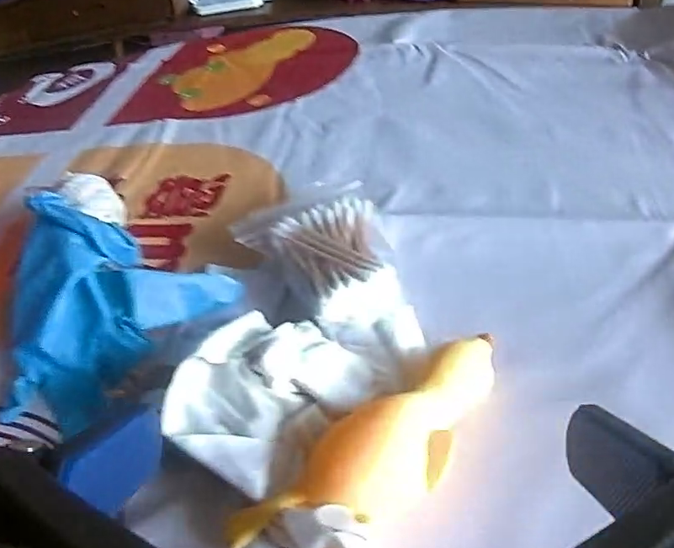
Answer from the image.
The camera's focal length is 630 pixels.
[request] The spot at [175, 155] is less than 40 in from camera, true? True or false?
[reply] true
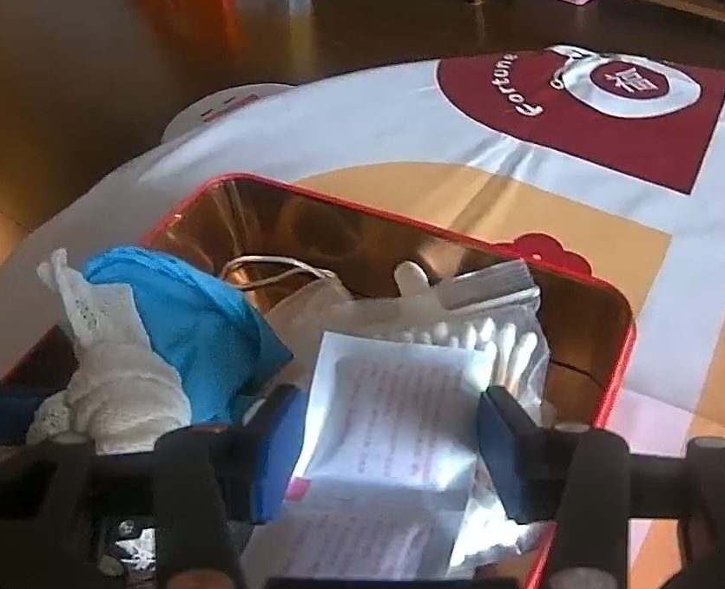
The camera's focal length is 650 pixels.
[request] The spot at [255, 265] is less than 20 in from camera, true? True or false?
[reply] true
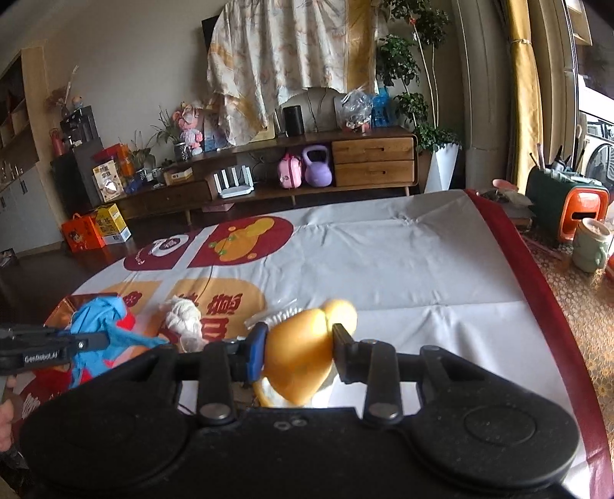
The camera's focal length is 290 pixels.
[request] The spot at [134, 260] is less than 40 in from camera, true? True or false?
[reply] true
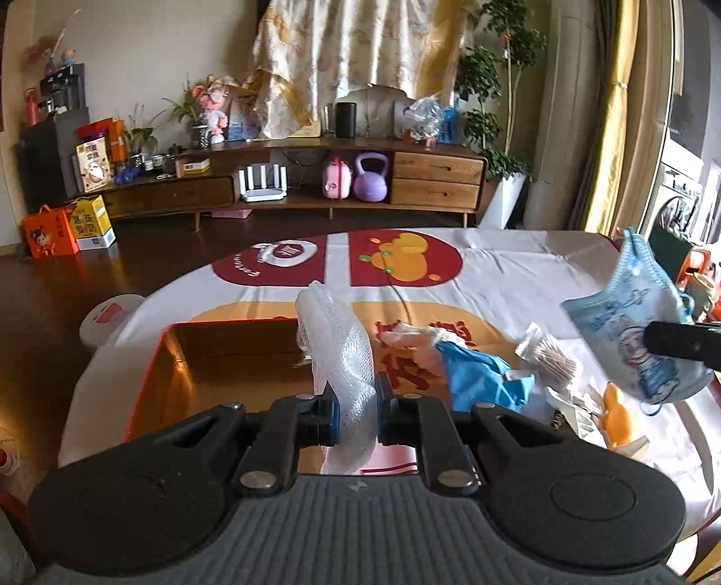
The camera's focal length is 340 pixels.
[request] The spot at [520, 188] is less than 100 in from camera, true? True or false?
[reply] true
